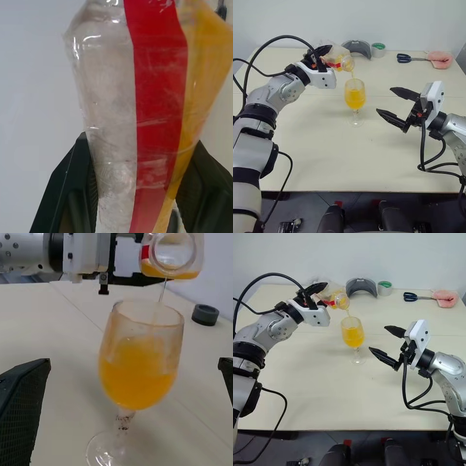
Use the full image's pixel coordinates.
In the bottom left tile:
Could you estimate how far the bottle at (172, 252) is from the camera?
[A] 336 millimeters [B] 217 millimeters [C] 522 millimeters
B

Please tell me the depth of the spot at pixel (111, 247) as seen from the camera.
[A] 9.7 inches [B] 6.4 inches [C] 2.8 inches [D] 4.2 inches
A

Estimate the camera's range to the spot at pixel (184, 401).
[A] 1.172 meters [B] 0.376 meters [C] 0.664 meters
B

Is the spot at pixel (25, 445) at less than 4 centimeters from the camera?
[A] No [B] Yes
A

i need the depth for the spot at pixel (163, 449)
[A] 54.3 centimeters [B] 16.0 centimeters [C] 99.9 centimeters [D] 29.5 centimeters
D

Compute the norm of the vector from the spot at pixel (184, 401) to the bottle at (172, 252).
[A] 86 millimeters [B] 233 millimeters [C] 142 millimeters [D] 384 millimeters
B

